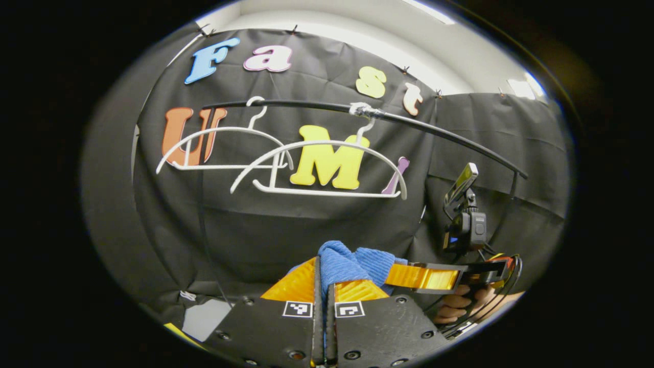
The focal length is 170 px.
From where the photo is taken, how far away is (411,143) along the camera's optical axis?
2.534ft

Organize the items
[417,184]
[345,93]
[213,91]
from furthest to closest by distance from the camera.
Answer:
[417,184] > [345,93] > [213,91]

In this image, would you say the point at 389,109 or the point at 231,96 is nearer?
the point at 231,96

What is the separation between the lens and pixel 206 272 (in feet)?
2.139

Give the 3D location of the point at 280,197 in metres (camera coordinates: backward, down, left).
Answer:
(-0.653, 0.051, 0.189)

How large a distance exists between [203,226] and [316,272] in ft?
1.778

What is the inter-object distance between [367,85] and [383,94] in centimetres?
10.6

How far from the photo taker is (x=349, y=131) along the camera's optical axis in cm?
68.2

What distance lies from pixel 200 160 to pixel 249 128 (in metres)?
0.195

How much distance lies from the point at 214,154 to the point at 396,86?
983 millimetres

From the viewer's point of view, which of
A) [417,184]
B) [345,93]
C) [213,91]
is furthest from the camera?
[417,184]

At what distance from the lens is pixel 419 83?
0.689 meters

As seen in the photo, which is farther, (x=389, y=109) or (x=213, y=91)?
(x=389, y=109)

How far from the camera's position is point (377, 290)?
80mm

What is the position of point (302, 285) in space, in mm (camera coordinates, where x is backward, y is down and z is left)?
(-88, 74, 16)

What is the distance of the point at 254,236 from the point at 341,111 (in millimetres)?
672

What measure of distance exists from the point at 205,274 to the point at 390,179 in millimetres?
1272

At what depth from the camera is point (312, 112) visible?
0.605 m

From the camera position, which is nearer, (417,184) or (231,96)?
(231,96)

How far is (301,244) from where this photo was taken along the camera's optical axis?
2.453 feet

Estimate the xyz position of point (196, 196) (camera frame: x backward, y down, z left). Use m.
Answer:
(-0.530, 0.045, 0.549)

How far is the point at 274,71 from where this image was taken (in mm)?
497

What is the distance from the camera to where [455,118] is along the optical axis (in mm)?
727
